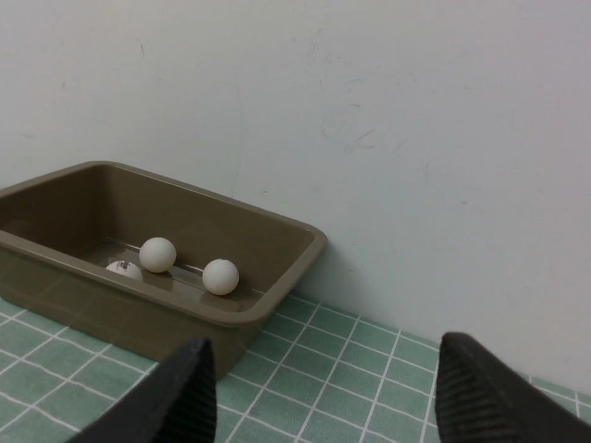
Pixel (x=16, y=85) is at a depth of 70.1 cm.
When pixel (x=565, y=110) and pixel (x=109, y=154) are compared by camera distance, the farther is pixel (x=109, y=154).
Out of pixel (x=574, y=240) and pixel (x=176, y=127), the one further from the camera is pixel (x=176, y=127).
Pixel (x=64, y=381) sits 46.8 cm from the camera.
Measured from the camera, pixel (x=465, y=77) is 52.2 cm away.
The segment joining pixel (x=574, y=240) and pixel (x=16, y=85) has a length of 66.1 cm.
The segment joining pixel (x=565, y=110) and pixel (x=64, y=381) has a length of 49.4 cm.
